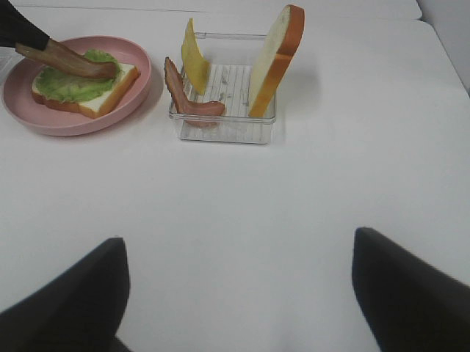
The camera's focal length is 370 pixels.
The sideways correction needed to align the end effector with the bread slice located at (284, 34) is 0.06 m to the right.
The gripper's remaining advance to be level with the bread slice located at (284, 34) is 0.35 m.
